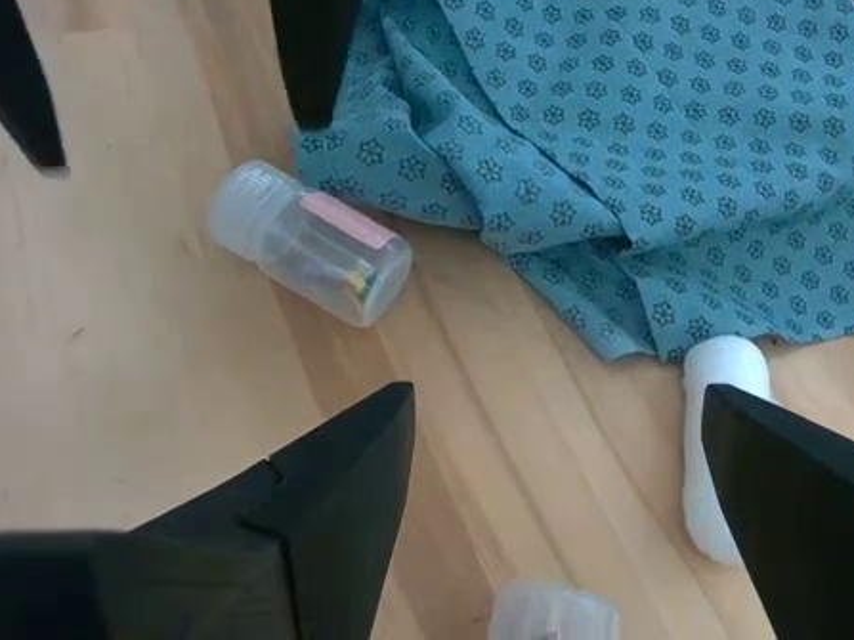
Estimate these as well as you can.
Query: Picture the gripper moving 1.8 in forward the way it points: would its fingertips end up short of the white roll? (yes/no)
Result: Yes
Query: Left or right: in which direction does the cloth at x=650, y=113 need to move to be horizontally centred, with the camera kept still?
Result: Left
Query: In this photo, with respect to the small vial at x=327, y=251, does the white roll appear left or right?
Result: Right
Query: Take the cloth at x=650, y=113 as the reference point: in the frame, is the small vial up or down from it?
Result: Down
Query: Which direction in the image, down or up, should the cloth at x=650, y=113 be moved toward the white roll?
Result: Down
